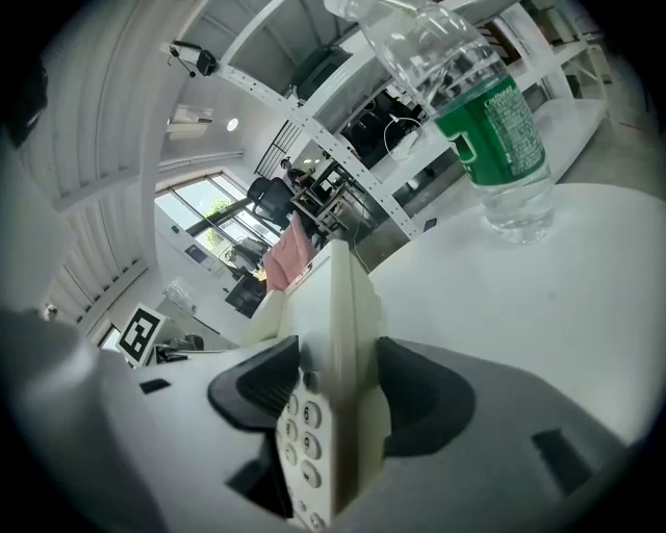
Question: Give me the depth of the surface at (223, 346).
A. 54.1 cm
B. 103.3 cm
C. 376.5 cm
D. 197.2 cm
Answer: D.

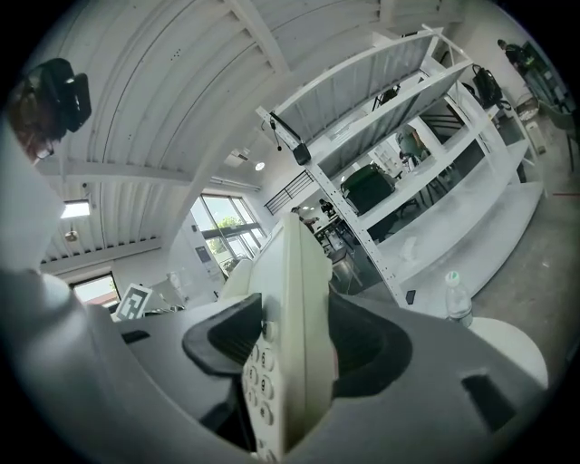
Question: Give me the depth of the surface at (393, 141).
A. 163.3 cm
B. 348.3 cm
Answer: B.

